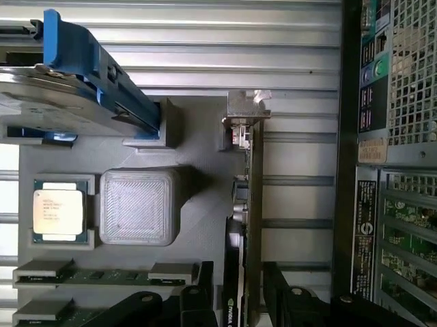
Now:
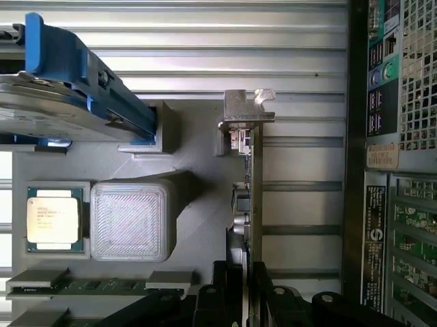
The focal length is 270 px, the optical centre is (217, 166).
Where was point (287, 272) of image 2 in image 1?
[283, 262]
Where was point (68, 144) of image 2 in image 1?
[74, 138]
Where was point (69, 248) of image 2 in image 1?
[73, 239]
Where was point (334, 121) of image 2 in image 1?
[328, 117]
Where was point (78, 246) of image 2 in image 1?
[82, 237]
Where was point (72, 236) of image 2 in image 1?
[77, 227]
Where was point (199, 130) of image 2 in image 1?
[199, 126]
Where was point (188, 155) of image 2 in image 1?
[190, 150]
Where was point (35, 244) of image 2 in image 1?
[40, 235]
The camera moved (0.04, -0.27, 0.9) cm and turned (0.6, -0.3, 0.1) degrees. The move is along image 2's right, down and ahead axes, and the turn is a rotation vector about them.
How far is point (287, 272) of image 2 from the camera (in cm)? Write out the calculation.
In image 1: (283, 262)
Lens distortion: small
Without the rotation = (283, 262) rotated by (-0.6, 0.3, -0.1) degrees = (285, 265)
Parallax in y = 265 - 272 = -7 px, too small to triangulate
Depth by eye: about 23.2 cm
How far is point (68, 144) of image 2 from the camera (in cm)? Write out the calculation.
In image 1: (74, 138)
Lens distortion: small
Without the rotation = (74, 138) rotated by (-0.6, 0.3, -0.1) degrees = (76, 141)
Parallax in x = 76 - 68 = 8 px, too small to triangulate
Depth by eye: about 22.4 cm
